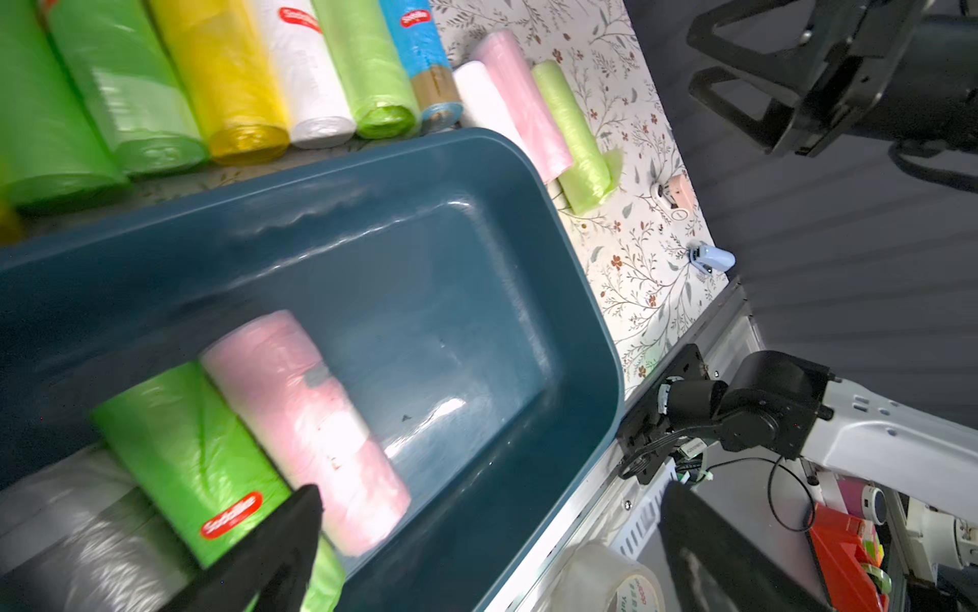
Should the operator aim the camera further left or right to frame the pink roll near (266, 368) in the middle? Answer: Left.
To line up the gripper with the bright green roll near (378, 90), which way, right or left, should the gripper be moved in the camera's view? Answer: Left.
To put the yellow roll near (209, 32) dead centre, is aiming the camera a bit more to the right the correct fix? Answer: No.
Should I tell a person facing the camera to turn to their left from the yellow roll near (209, 32) to find the bright green roll near (378, 90)? Answer: Yes.
